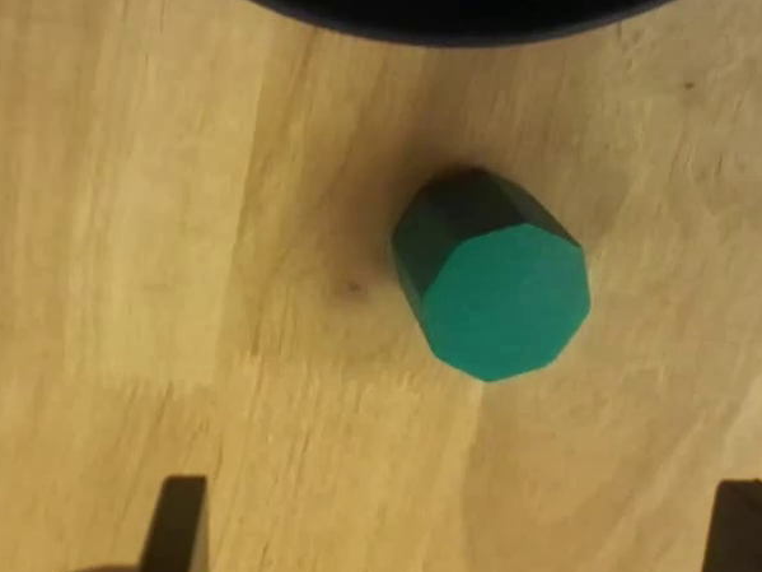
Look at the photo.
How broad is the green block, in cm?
3.7 cm
